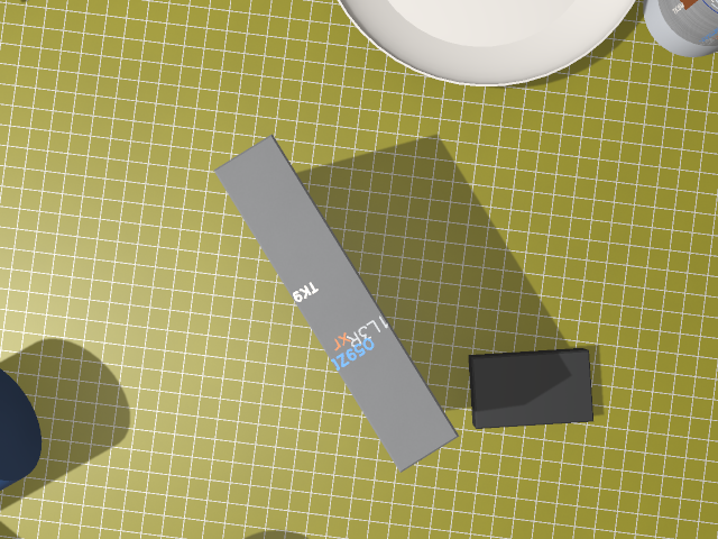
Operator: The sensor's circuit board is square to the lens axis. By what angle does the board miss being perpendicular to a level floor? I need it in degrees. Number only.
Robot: 89
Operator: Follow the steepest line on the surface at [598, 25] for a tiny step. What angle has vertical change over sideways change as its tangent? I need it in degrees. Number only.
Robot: 29
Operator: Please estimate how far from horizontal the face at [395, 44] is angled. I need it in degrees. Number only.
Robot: 27
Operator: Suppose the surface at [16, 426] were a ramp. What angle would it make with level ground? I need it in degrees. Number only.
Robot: 90
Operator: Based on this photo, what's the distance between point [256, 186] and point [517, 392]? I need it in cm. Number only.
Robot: 16.4
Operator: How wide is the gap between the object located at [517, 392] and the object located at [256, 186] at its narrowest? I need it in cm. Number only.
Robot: 2.0
